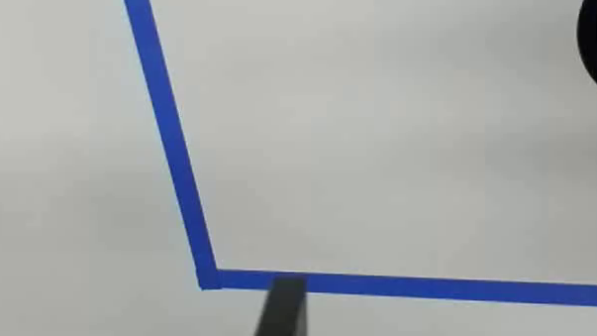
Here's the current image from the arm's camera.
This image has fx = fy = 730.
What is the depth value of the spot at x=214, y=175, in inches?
about 27.0 in
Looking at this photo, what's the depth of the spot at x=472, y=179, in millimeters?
about 603 mm
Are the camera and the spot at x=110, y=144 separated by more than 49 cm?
yep
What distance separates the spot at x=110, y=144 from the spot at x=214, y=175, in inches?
about 4.1 in
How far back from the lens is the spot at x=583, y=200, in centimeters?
about 58.0 cm
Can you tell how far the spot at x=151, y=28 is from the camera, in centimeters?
about 63.5 cm
